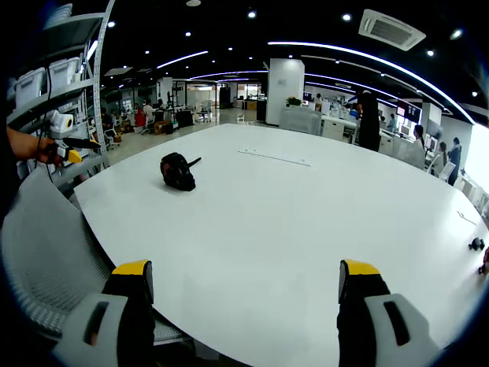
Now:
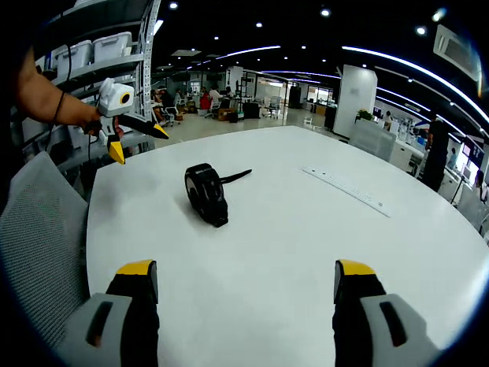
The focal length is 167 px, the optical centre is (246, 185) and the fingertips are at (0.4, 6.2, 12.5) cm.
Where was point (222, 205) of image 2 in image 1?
[190, 177]
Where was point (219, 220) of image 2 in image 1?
[190, 186]
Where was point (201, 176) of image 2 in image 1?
[174, 158]
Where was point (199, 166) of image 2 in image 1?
[170, 154]
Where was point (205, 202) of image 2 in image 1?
[178, 174]
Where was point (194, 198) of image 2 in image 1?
[170, 174]
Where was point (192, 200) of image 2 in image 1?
[168, 179]
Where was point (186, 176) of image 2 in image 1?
[161, 163]
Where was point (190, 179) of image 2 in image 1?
[166, 163]
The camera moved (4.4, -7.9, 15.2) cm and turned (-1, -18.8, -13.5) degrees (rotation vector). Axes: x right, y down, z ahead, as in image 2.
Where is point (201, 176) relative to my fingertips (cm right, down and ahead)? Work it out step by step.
In image 1: (174, 158)
Lens distortion: too large to triangulate
Depth ~ 25.4 cm
Right of the camera ~ -7.0 cm
Down from the camera ~ -1.5 cm
From the fingertips = (right, down, depth) - fingertips = (-7.0, -1.5, 25.4) - (0.4, 6.2, 12.5) = (-7.4, -7.7, 12.9) cm
Is that point where the fingertips would close? no
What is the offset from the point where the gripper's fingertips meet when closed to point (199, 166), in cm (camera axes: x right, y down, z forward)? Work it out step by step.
In image 1: (170, 154)
Lens distortion: too large to triangulate
Depth ~ 27.3 cm
Right of the camera ~ -7.9 cm
Down from the camera ~ -3.2 cm
From the fingertips = (right, down, depth) - fingertips = (-7.9, -3.2, 27.3) - (0.4, 6.2, 12.5) = (-8.3, -9.4, 14.8) cm
Is that point where the fingertips would close? no
